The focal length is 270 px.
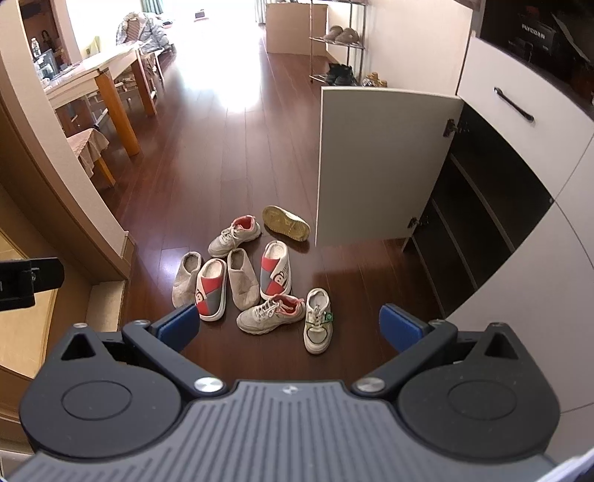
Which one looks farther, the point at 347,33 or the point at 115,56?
the point at 347,33

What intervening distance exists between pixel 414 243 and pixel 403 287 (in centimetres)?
19.3

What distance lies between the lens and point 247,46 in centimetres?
307.4

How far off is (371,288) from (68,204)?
1.213m

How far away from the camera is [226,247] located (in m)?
1.142

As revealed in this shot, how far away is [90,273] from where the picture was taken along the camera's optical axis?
99.5 centimetres

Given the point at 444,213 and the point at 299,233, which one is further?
the point at 299,233

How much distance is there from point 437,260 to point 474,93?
2.054ft

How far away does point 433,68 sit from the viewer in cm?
99.1

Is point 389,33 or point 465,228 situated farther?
point 389,33

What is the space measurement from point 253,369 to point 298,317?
0.256 metres

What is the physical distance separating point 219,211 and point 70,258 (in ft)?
2.485

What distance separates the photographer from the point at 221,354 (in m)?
0.915

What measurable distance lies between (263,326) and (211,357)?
0.230m

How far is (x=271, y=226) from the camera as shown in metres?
1.223

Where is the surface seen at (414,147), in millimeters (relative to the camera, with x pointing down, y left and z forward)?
(-281, -370, 678)

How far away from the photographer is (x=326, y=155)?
0.698m

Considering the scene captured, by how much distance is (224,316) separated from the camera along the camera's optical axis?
39.36 inches

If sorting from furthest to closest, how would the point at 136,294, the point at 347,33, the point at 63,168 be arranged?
the point at 347,33, the point at 136,294, the point at 63,168

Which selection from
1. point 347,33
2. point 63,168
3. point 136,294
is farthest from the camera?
point 347,33

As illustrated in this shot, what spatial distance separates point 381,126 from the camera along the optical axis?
623 millimetres

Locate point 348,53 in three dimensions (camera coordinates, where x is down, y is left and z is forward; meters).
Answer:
(-1.820, -0.598, 2.046)

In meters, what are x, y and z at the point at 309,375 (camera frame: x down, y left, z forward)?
(0.455, -0.085, 0.871)
